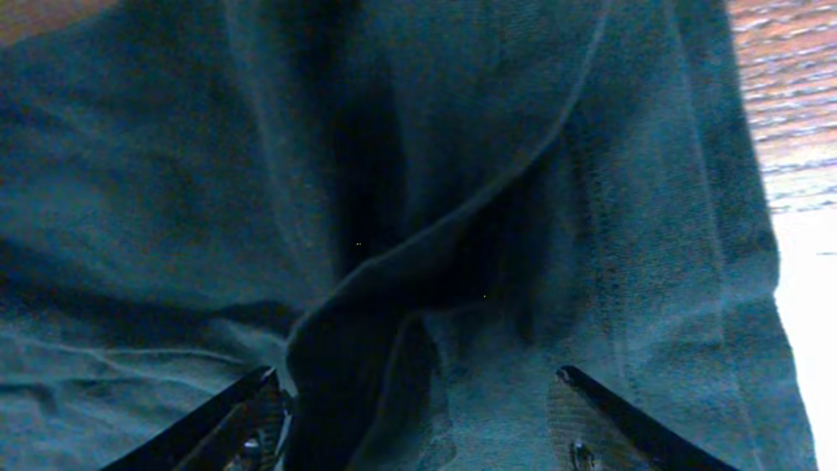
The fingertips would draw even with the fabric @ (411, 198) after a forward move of 0.032 meters.
